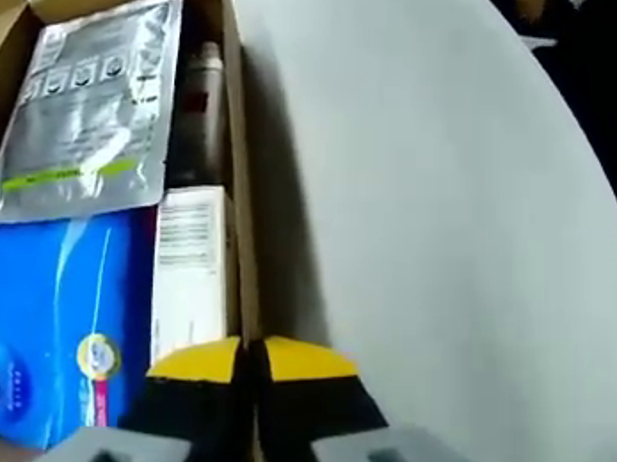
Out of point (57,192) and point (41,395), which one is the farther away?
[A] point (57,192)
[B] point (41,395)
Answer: A
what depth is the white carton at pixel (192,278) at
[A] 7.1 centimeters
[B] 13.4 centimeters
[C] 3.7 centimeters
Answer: B
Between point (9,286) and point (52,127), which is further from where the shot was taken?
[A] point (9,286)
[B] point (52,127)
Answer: B
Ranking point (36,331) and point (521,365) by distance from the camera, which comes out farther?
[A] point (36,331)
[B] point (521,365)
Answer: B
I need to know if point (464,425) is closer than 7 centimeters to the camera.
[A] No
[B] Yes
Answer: A
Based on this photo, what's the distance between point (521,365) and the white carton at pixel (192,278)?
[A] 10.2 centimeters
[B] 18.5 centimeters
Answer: B
